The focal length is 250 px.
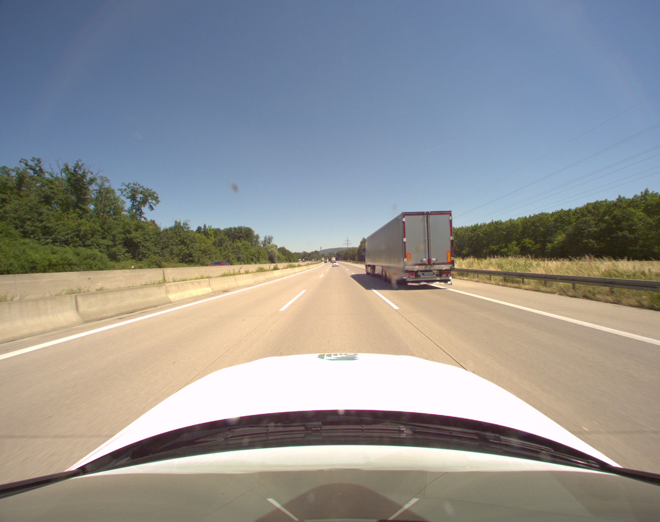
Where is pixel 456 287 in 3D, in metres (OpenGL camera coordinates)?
(5.81, -1.32, -11.78)

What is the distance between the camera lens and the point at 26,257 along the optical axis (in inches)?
944

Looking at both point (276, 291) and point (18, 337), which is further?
point (276, 291)

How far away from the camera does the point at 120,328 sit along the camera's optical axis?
6003 millimetres

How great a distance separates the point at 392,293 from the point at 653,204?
324ft

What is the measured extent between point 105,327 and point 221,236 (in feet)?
240

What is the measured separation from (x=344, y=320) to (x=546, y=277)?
1043 cm

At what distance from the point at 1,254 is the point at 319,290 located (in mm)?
32119

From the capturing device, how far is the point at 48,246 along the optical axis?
3399cm

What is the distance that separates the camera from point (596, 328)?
5074 mm

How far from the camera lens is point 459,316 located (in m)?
6.34

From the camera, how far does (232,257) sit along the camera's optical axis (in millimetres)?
70789

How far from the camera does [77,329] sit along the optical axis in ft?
19.9

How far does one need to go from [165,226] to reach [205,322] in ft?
184

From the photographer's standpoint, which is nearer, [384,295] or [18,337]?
[18,337]

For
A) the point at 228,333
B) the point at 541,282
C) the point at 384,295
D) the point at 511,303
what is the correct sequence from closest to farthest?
the point at 228,333 → the point at 511,303 → the point at 384,295 → the point at 541,282

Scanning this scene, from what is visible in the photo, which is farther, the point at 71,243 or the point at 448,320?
the point at 71,243

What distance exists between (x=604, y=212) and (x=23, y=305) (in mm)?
117999

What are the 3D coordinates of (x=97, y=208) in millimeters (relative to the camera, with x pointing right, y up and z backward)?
(-68907, 14484, -71650)

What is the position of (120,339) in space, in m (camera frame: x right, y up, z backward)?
(-4.37, -1.61, -5.03)

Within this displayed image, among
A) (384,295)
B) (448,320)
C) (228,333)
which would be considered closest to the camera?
(228,333)

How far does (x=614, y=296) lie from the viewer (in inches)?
316

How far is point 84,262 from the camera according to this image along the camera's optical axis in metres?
30.1
